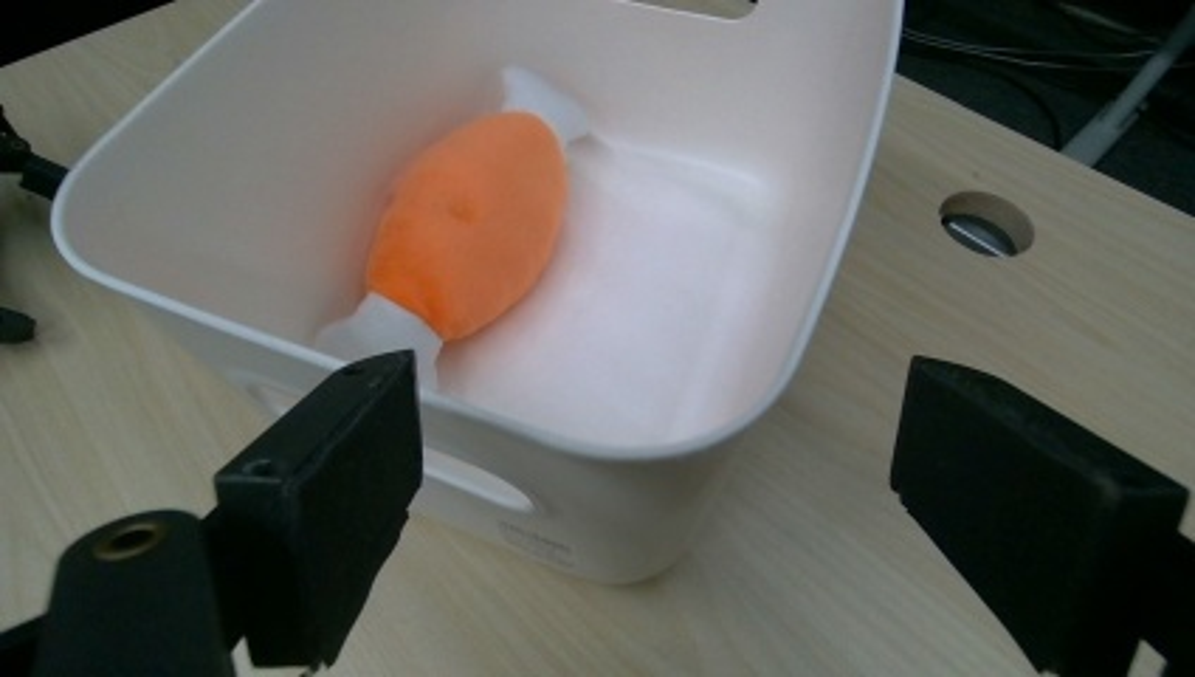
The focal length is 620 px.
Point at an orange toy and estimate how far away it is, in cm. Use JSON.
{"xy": [474, 212], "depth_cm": 26.1}
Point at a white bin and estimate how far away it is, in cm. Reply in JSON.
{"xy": [218, 207], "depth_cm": 19.2}
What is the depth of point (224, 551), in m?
0.064
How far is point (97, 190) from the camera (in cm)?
15.3
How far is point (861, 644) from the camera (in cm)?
22.6
